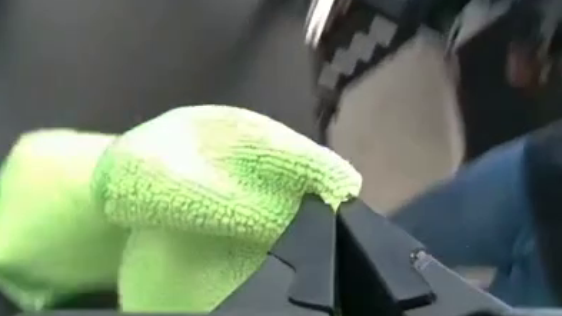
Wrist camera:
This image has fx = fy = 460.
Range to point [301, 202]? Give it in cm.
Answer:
10.4 centimetres.
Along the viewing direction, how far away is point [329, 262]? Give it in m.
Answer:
0.072 metres.
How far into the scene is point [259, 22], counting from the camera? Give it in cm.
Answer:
51.8 centimetres.
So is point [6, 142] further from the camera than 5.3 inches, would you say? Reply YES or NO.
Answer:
YES.
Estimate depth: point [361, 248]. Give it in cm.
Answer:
7.7 centimetres.
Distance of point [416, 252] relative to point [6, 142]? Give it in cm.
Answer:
32.1 centimetres.
